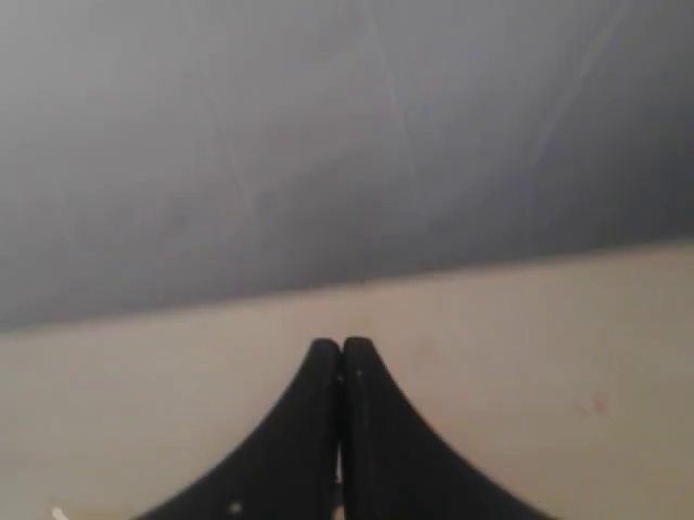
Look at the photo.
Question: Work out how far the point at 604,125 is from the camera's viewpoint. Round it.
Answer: Estimated at 56 cm.

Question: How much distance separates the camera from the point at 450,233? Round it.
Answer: The camera is 65 cm from the point at 450,233.

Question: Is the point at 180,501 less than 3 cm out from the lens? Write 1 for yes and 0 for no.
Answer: 0

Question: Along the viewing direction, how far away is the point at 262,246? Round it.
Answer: 67 cm from the camera.

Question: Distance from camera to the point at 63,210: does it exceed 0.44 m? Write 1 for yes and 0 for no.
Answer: 1

